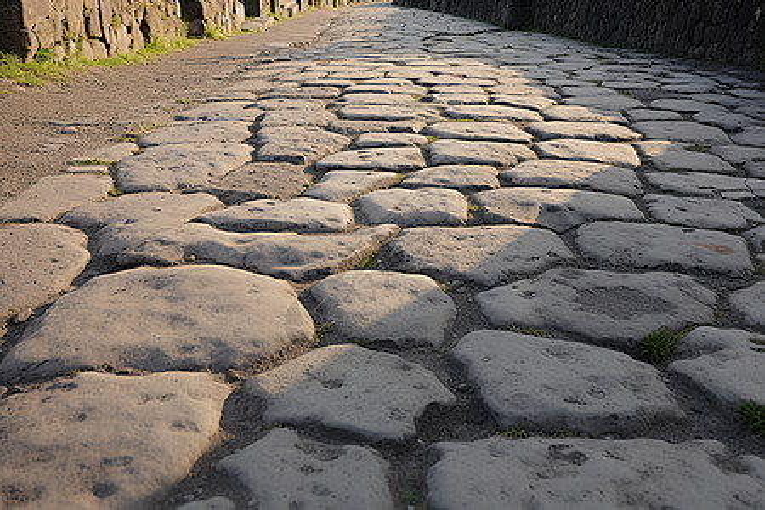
Prompt: Before I go further, how long is the large flat paving stone located at (260, 250)?
A) 0.68 meters B) 1.26 meters
Response: A

